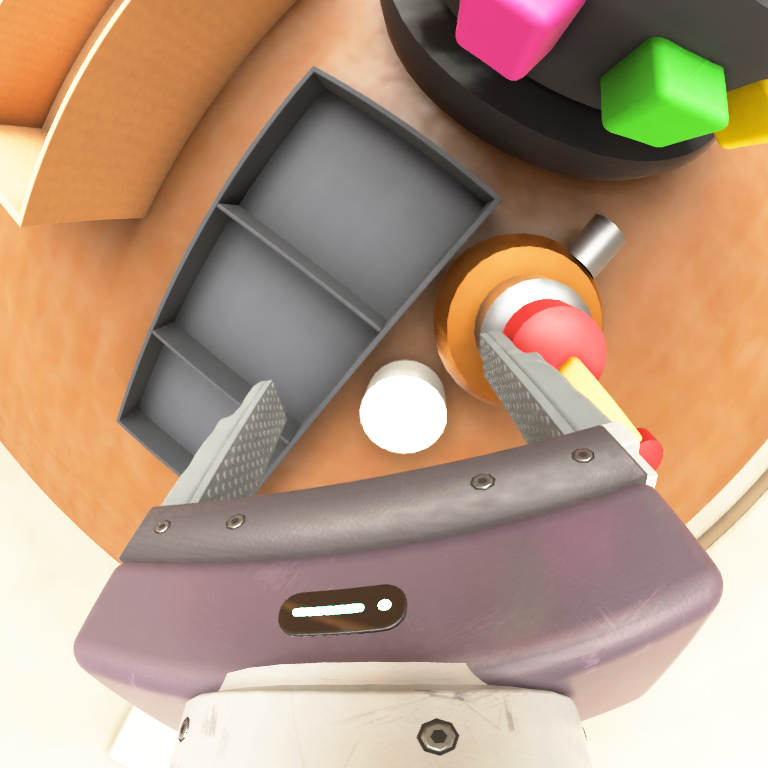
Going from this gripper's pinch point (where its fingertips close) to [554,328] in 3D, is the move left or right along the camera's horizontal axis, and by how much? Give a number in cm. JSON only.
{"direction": "right", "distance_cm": 7.9}

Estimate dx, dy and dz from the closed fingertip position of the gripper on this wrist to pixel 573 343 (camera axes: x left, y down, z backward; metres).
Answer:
(-0.089, -0.016, 0.028)

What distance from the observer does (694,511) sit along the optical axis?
307 millimetres

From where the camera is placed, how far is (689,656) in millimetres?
904

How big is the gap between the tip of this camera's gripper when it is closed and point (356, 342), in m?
0.096

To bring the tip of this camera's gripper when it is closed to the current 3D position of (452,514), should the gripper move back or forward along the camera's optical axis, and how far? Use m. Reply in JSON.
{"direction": "back", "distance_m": 0.124}

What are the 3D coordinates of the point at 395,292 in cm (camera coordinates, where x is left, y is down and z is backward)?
(-0.8, -6.4, -25.9)

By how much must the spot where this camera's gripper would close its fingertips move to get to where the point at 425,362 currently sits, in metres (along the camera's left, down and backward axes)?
(-0.033, -0.013, -0.094)

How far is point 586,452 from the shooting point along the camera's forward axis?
65mm

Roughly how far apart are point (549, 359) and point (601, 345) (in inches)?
1.14

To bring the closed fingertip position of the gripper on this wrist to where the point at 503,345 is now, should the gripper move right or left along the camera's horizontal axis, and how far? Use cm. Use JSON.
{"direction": "right", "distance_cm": 5.4}

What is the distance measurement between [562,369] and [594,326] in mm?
27

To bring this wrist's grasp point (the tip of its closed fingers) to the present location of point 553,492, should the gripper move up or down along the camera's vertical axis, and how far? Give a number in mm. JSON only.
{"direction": "down", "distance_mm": 22}

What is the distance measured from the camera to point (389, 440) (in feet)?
0.853

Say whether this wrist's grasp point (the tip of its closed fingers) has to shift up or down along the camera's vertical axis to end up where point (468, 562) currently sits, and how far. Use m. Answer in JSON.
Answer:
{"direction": "down", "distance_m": 0.029}

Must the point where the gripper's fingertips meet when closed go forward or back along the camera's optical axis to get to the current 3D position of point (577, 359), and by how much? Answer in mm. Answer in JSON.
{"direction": "back", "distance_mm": 28}

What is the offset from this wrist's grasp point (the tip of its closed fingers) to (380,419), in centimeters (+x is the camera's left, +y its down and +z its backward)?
(0.0, 2.7, -6.9)

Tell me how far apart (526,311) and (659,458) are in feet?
0.367

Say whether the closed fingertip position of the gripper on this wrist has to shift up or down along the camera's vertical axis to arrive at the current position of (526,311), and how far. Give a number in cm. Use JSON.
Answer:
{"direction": "up", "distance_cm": 3.2}

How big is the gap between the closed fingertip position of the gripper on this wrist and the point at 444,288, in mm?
82
